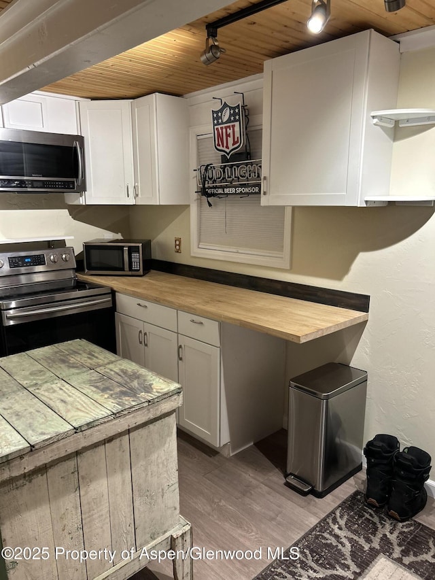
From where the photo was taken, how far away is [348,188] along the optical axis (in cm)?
209

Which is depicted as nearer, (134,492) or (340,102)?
(134,492)

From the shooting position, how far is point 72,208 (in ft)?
12.0

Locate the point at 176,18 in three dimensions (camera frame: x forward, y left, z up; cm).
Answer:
(116, 11, 73)

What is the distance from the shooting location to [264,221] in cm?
293

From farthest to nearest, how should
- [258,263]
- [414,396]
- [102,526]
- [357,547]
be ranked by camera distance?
[258,263] > [414,396] > [357,547] > [102,526]

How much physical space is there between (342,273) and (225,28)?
1.40 m

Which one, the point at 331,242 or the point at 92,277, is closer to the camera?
the point at 331,242

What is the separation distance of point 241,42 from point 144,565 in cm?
231

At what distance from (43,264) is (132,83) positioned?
4.82 ft

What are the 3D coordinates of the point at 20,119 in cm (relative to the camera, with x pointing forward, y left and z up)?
(303, 138, 119)

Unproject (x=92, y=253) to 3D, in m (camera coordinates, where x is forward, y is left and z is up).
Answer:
(3.54, 1.02, 0.29)

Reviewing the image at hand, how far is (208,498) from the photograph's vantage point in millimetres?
2299

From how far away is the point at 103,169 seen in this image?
11.1 feet

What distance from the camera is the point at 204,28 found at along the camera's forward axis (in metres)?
1.96

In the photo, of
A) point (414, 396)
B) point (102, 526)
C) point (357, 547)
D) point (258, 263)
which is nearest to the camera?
point (102, 526)

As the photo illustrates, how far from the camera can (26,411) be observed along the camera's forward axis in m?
1.39

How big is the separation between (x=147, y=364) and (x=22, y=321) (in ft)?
2.87

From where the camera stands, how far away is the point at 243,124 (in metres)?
2.78

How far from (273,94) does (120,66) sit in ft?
2.99

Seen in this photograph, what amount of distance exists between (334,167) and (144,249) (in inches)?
73.1

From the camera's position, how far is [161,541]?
5.12 ft

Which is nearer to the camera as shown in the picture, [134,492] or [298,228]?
[134,492]
